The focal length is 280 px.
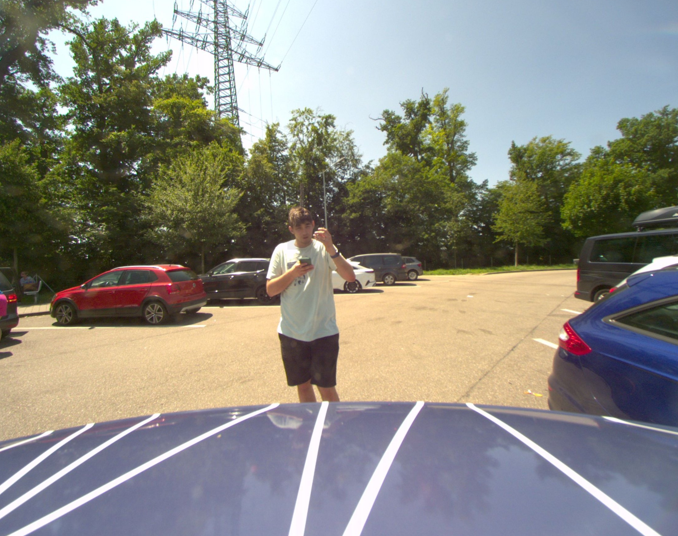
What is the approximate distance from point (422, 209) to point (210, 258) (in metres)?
19.3

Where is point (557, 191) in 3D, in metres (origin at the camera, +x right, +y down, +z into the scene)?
(28.88, -10.14, 38.37)

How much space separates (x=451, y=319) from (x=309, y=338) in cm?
616

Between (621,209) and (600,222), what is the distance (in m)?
1.82

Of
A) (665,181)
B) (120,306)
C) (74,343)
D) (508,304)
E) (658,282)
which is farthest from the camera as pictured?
(665,181)

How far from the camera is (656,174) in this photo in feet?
148

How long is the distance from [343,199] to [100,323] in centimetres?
2307

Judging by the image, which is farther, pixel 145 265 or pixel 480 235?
pixel 480 235

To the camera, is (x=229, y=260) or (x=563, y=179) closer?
(x=229, y=260)

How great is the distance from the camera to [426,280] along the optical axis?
18.0 meters

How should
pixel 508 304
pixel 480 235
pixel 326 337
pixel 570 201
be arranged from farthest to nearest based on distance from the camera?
pixel 480 235 → pixel 570 201 → pixel 508 304 → pixel 326 337

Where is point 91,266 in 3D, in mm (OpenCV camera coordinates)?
(-16671, -108, 18216)

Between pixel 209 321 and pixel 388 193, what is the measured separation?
26.7 meters

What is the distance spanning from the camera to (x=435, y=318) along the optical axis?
7.51 meters

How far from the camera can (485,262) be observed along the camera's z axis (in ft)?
118

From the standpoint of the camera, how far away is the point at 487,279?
18.2 m

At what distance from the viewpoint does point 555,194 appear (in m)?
37.4

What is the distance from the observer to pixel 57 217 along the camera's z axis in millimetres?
11973

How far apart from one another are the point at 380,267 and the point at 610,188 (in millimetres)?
24487

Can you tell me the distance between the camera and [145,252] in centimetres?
1960

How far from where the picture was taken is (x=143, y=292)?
6.67 meters

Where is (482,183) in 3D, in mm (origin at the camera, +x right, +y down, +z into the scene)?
(19809, -11630, 39576)

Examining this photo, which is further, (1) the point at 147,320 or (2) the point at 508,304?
(2) the point at 508,304
